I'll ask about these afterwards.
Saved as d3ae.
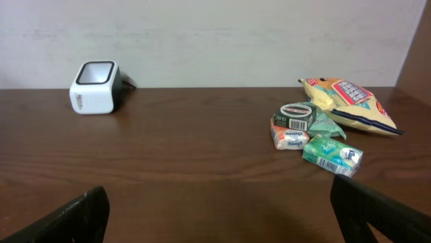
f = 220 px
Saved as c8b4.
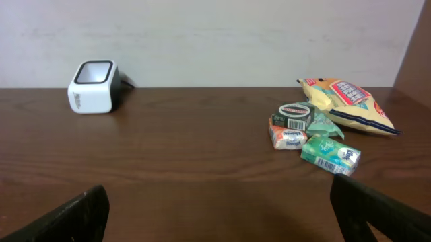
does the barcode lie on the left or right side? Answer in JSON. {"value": "right"}
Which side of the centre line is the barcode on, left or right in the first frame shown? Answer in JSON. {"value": "right"}
